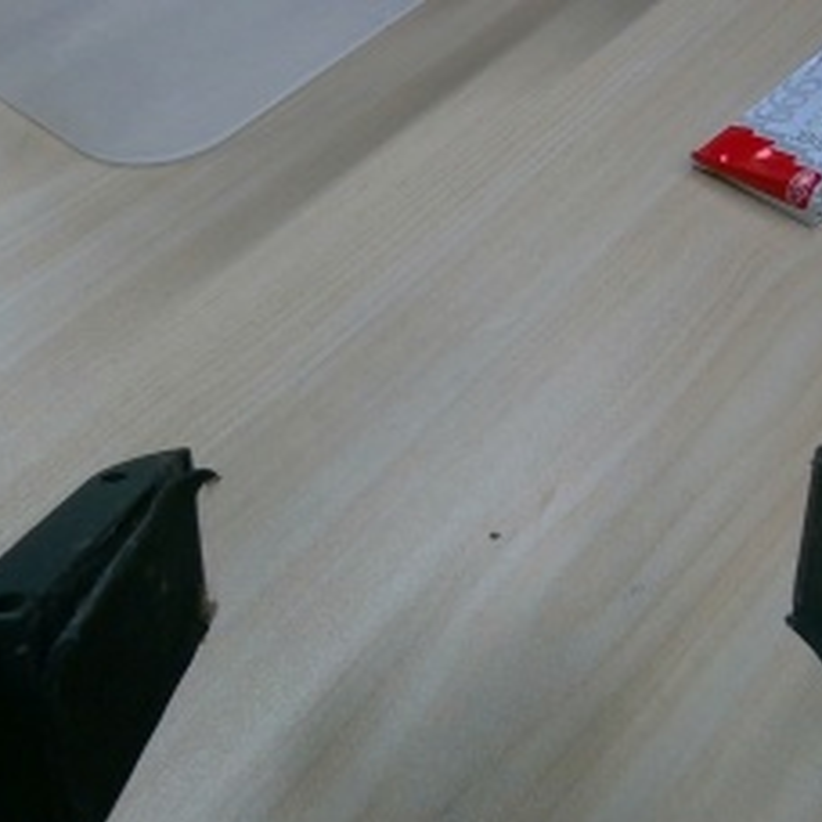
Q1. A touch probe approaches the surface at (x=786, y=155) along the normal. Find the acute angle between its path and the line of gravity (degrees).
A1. 17 deg.

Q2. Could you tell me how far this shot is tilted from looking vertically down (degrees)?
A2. 33 deg.

